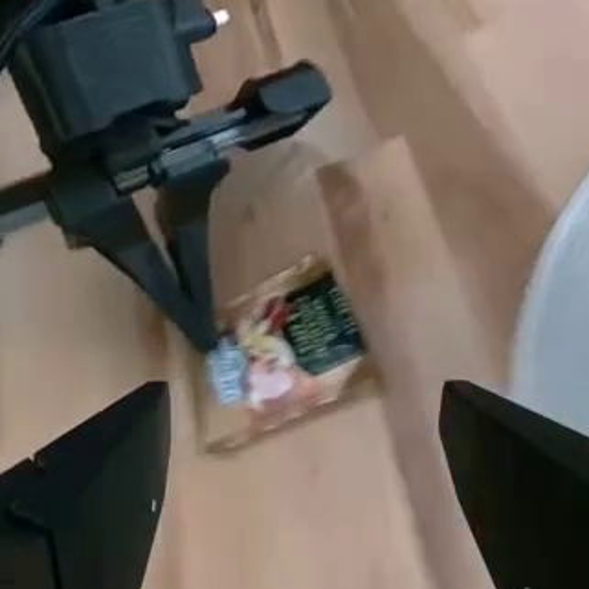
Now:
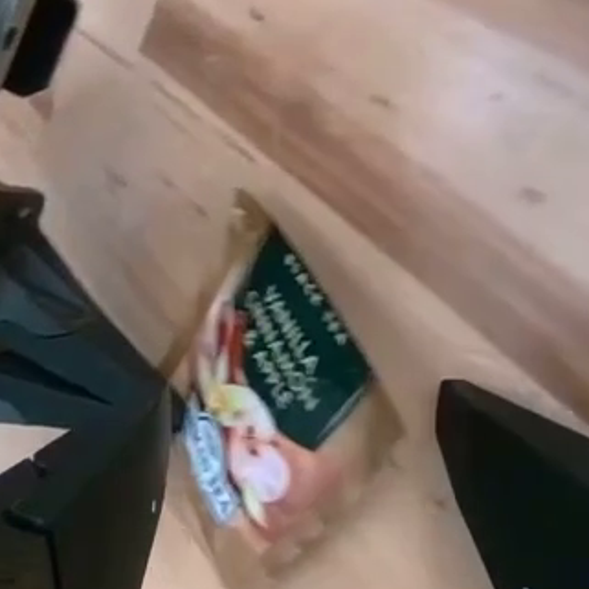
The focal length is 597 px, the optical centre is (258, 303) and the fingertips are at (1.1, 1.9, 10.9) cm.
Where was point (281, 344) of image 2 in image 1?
[315, 324]
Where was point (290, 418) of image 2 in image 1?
[305, 359]
